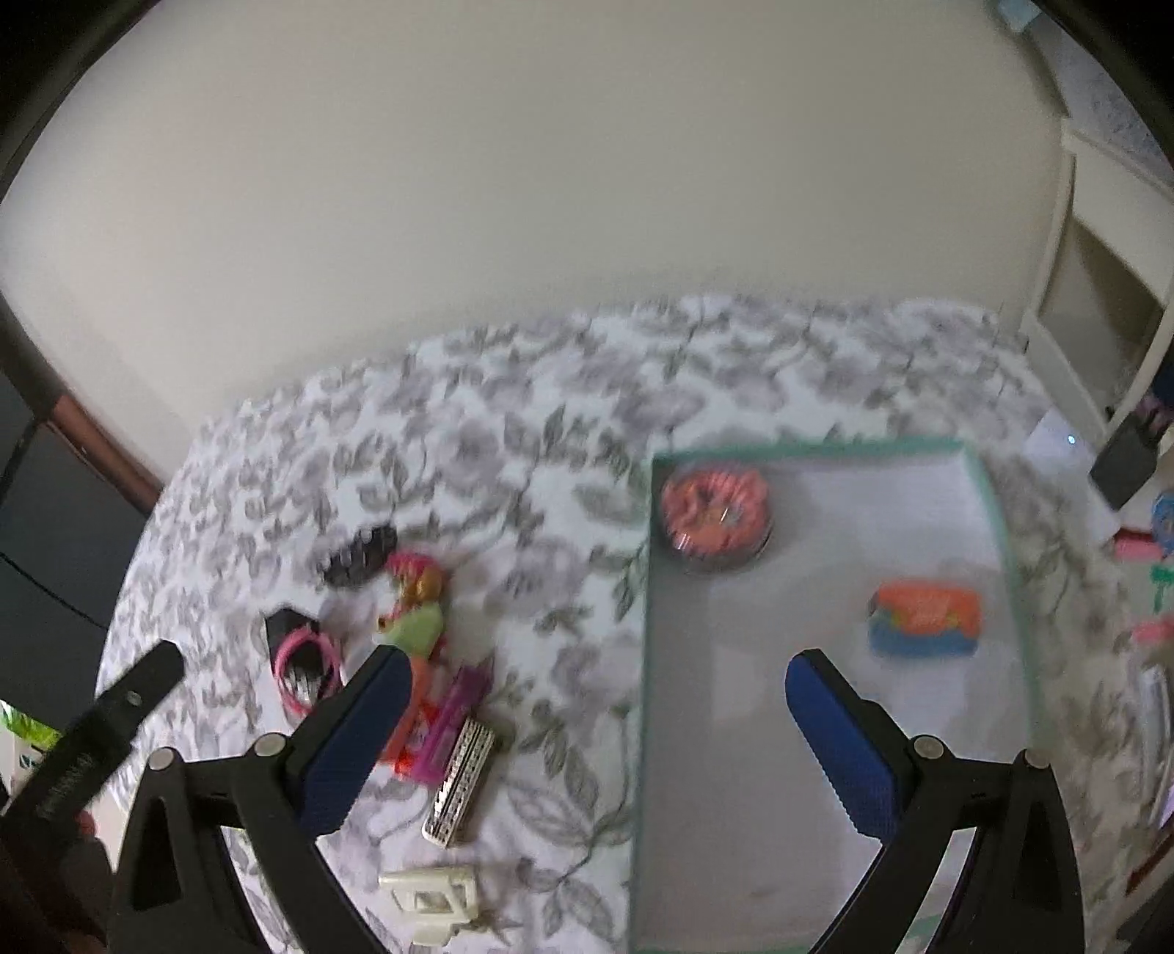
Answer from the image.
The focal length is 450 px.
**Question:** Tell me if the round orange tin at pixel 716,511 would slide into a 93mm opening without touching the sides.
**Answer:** Yes.

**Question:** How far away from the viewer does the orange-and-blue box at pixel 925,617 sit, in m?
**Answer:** Around 0.190m.

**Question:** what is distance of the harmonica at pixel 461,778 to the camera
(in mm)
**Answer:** Around 214mm.

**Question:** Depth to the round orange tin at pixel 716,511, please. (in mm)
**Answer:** Around 250mm.

